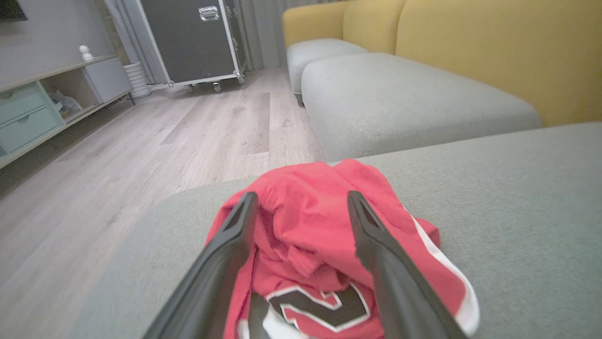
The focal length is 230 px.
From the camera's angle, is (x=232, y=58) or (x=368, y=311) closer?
(x=368, y=311)

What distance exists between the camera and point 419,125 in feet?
1.908

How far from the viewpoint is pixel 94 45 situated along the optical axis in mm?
2279

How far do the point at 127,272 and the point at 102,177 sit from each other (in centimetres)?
129.0

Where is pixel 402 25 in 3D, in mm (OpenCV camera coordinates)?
(599, -915, 1333)

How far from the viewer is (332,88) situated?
90.6 cm

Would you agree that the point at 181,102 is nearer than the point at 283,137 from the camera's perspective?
No

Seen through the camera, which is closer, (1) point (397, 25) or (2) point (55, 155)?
(1) point (397, 25)

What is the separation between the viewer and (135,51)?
9.587 ft

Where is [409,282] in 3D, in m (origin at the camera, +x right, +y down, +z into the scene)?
(0.030, 0.028, 0.062)

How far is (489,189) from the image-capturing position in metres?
0.300

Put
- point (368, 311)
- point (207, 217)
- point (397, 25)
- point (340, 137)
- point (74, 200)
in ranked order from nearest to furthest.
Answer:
1. point (368, 311)
2. point (207, 217)
3. point (340, 137)
4. point (74, 200)
5. point (397, 25)

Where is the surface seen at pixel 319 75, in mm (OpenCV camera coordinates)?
(91, -515, 1128)

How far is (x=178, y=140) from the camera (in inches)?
59.52

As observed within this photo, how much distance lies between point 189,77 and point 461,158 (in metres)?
2.533

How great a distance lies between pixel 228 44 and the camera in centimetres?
214.8

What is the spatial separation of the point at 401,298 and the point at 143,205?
1.178m

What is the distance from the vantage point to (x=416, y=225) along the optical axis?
0.205 metres

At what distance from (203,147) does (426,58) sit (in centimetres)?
132.0

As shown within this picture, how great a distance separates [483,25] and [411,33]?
0.526 m

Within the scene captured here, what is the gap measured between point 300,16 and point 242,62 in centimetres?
79.7

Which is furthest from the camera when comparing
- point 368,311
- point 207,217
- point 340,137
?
point 340,137

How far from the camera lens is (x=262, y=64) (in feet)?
10.697
